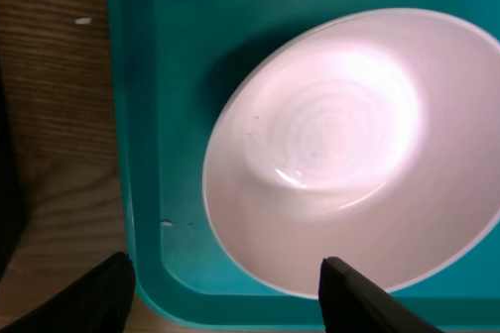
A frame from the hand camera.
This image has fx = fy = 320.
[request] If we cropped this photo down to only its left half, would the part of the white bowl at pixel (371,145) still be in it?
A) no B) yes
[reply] A
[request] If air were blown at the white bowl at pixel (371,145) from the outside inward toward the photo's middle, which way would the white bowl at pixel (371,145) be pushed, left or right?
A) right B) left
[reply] B
